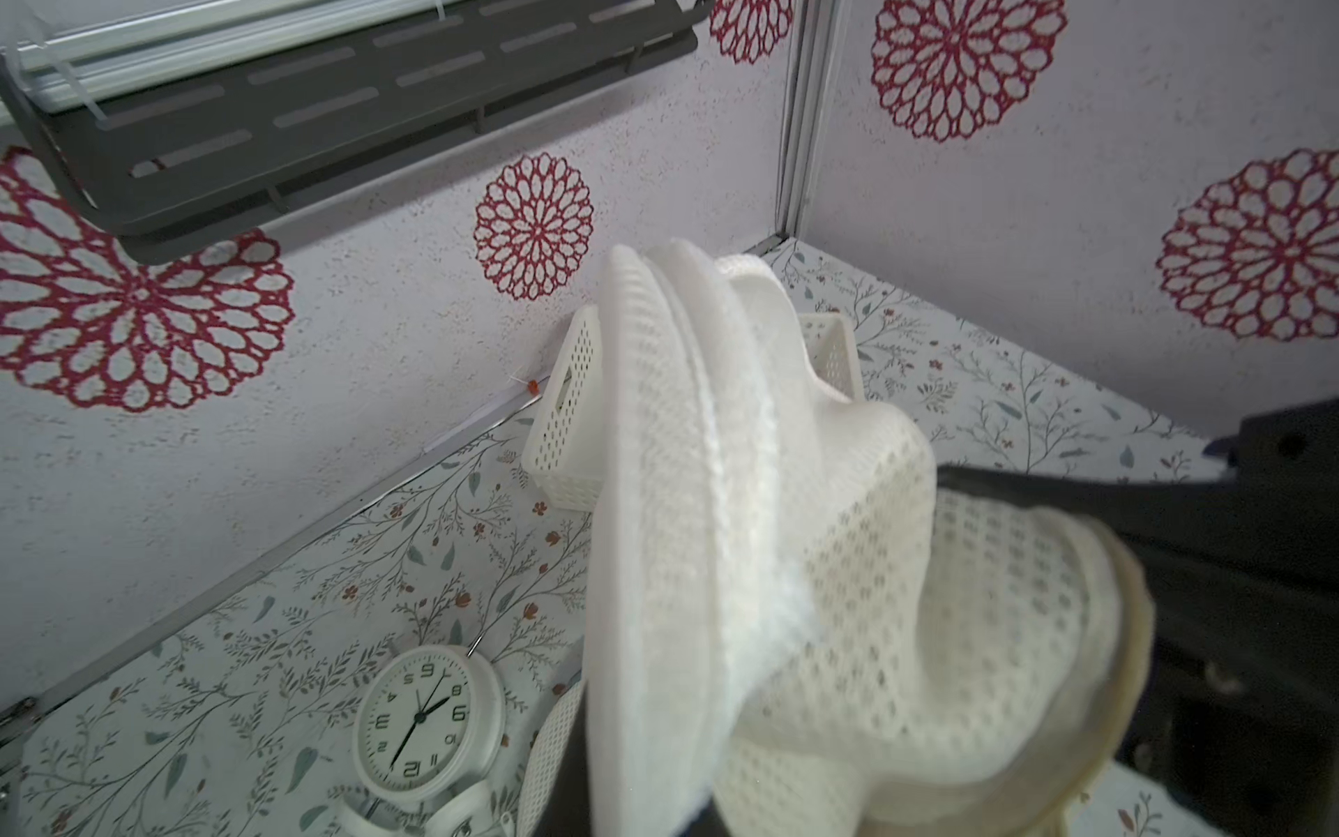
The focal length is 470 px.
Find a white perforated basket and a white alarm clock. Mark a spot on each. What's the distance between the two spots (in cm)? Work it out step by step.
White perforated basket: pixel (565, 446), depth ≈ 55.8 cm
White alarm clock: pixel (429, 713), depth ≈ 37.7 cm
Gap across the image ≈ 20.6 cm
Depth gap = 55.8 - 37.7 = 18.1 cm
Total distance = √(gap across the image² + depth gap²) = √(20.6² + 18.1²) = 27.4 cm
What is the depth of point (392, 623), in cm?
46.5
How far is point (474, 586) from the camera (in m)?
0.483
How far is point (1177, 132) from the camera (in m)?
0.450
